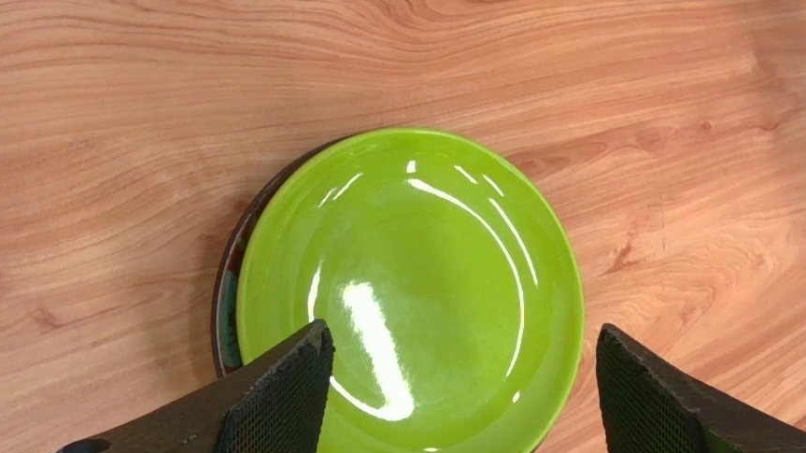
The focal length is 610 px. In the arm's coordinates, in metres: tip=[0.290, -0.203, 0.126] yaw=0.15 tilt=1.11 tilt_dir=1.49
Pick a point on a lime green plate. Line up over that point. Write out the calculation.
Lime green plate: at (408, 248)
Spot straight below the gripper: (350, 350)
Error right in the image ≈ 0.023 m
Error up in the image ≈ 0.044 m
Image right, in the arm's axes = (cos(yaw), sin(yaw)) = (cos(0.15), sin(0.15)) = (0.989, 0.149)
Image up, in the arm's axes = (-sin(yaw), cos(yaw)) = (-0.149, 0.989)
Move = error right × image right + error up × image up = 0.023 × (0.989, 0.149) + 0.044 × (-0.149, 0.989) = (0.016, 0.047) m
New position = tip + move = (0.290, -0.203) + (0.016, 0.047) = (0.306, -0.156) m
Length of the move = √(0.016² + 0.047²) = 0.050 m
Lined up to begin with (within 0.02 m)? 0.050 ≥ 0.02, so no
